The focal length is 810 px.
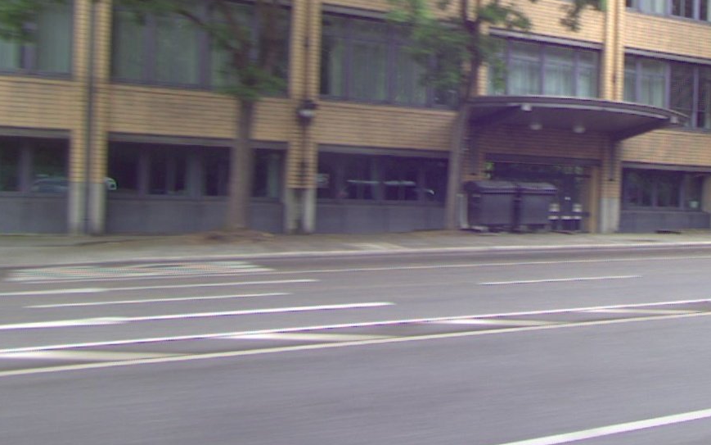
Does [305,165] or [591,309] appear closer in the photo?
[591,309]

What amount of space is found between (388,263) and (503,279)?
3.26 meters

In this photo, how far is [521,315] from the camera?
8.41m

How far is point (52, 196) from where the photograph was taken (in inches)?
936

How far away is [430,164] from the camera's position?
30.5 m

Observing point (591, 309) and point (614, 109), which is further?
point (614, 109)

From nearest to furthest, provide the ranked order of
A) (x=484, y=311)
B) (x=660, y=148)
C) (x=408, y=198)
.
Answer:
(x=484, y=311) → (x=408, y=198) → (x=660, y=148)

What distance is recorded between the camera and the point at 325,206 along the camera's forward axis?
26.4 m

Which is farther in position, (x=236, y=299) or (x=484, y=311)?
(x=236, y=299)

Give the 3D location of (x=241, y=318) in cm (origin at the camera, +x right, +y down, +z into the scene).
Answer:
(-111, 92, 852)

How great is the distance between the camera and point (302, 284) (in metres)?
11.3

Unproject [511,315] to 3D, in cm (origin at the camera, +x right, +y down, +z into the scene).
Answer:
(166, 94, 844)

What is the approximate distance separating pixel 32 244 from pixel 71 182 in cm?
509

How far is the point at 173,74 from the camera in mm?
24884

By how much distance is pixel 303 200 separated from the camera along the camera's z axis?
25.6 metres

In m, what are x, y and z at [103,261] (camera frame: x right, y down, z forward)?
(-4.39, 0.66, 15.45)

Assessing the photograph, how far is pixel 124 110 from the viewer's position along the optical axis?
2397cm

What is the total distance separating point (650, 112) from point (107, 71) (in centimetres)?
1718

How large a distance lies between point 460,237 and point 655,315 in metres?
11.8

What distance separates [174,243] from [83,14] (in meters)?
8.75

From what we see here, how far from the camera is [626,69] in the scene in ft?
99.6

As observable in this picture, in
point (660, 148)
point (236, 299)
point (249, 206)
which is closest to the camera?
point (236, 299)

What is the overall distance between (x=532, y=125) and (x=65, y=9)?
15.1m
